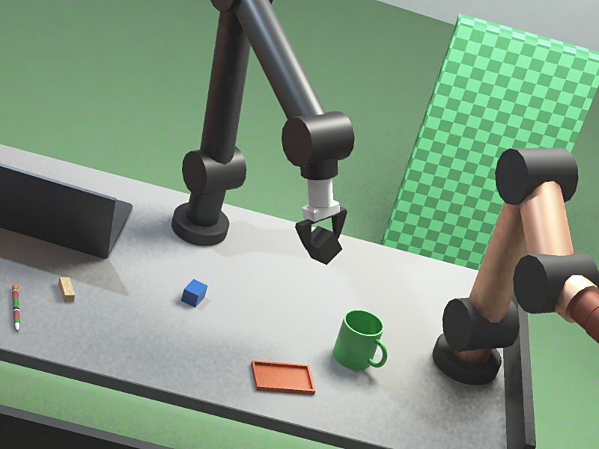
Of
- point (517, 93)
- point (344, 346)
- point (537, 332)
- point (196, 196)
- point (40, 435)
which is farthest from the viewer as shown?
point (537, 332)

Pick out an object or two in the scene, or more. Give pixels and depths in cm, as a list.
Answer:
- cube [323, 245]: 277.0 cm
- mug [359, 340]: 283.6 cm

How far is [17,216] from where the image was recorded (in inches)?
115.28

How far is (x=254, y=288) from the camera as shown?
301.7 centimetres

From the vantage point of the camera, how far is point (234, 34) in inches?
113.48

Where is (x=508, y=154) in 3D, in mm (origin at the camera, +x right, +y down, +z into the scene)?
(393, -132, 2720)

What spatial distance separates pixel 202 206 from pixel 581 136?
2836 mm

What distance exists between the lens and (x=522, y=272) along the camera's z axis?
8.616ft

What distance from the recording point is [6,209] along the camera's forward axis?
2.917 m

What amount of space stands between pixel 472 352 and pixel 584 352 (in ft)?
5.117

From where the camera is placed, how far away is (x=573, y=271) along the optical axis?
8.498 ft

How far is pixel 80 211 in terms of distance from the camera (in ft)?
9.406

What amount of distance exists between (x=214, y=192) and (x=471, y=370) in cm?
65.1

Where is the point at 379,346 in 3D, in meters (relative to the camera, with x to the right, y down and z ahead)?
(0.158, 0.240, 2.839)

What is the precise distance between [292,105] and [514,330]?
649mm

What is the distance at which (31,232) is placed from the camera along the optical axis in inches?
116.48

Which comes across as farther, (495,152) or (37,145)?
(37,145)

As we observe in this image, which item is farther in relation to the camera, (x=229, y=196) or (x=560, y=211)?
(x=229, y=196)
